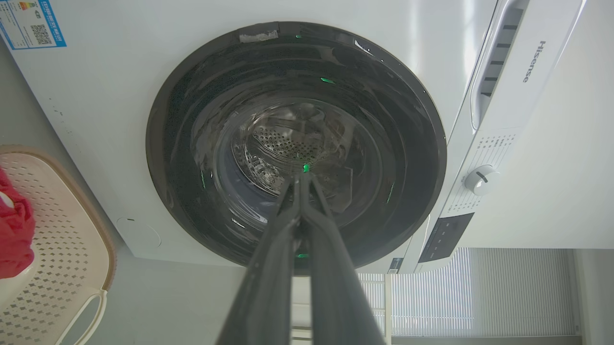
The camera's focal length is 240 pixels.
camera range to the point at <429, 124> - 32.6 cm
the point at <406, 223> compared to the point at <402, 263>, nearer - the point at <406, 223>
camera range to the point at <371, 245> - 46.0 cm
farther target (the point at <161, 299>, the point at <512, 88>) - the point at <161, 299>
